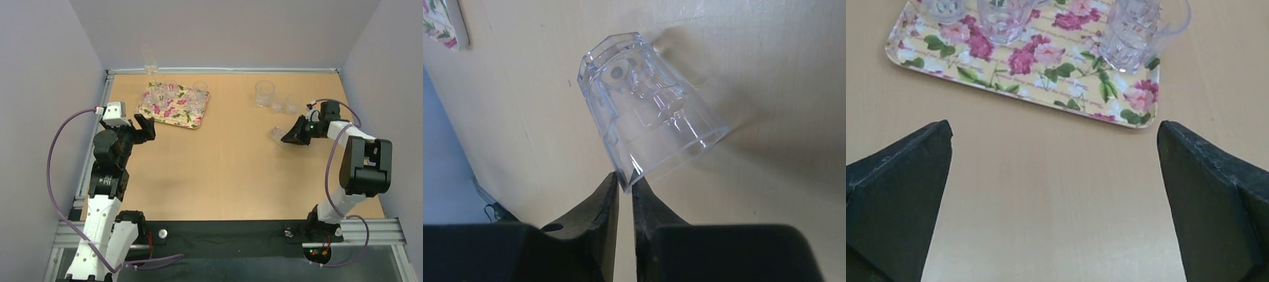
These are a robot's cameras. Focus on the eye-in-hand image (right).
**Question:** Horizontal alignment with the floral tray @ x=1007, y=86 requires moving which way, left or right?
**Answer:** left

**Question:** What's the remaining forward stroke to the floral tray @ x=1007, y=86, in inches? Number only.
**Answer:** 7.6

